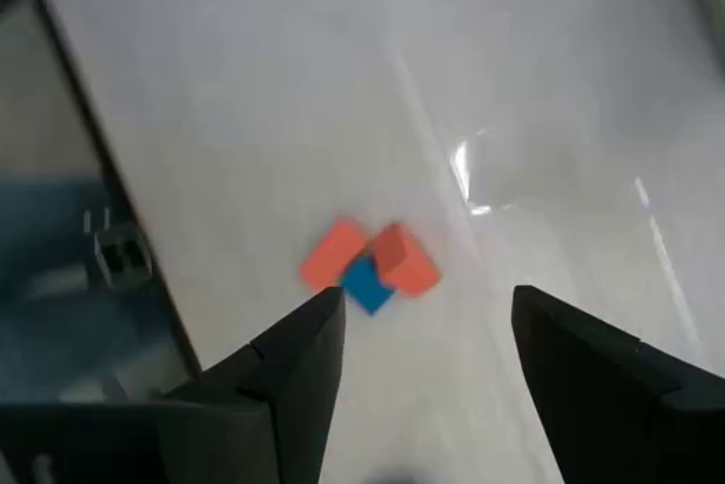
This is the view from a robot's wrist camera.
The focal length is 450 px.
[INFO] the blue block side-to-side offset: left 3.2 cm
